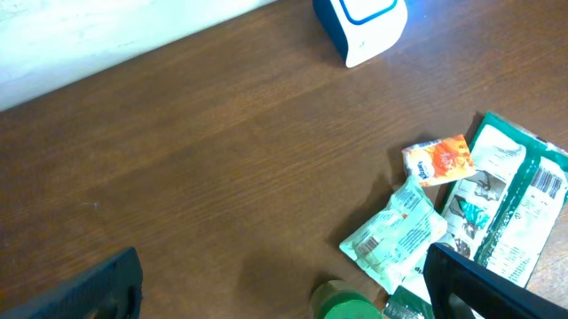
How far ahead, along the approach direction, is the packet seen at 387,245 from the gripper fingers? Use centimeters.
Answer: 19.1 centimeters.
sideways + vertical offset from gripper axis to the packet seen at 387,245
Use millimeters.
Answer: Right by 121 millimeters, down by 167 millimeters.
